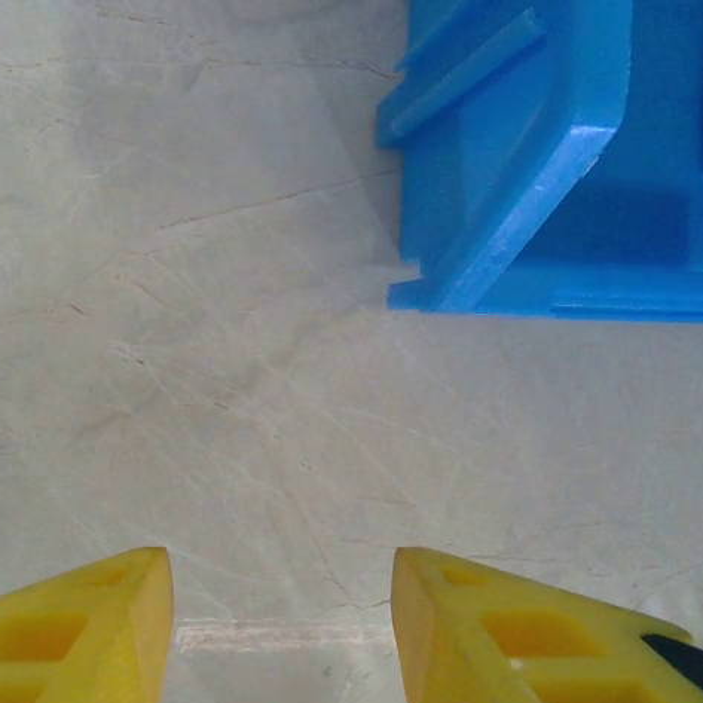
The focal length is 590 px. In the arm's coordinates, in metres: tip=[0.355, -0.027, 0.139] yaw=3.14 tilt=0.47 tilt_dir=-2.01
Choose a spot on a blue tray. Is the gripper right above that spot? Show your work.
Blue tray: pixel (577, 137)
Going straight down, the gripper lands at: (209, 446)
Error right in the picture ~ 0.060 m
Error up in the picture ~ 0.076 m
Picture right, in the arm's axes = (cos(yaw), sin(yaw)) = (cos(3.14), sin(3.14)) = (-1.000, 0.002)
Picture up, in the arm's axes = (-sin(yaw), cos(yaw)) = (-0.002, -1.000)
Move = error right * picture right + error up * picture up = 0.060 * (-1.000, 0.002) + 0.076 * (-0.002, -1.000) = (-0.060, -0.076) m
New position = tip + move = (0.355, -0.027) + (-0.060, -0.076) = (0.295, -0.103) m
Distance to move = sqrt((-0.060)**2 + (-0.076)**2) = 0.097 m
Lined up (within 0.02 m)? 0.097 >= 0.02, so no
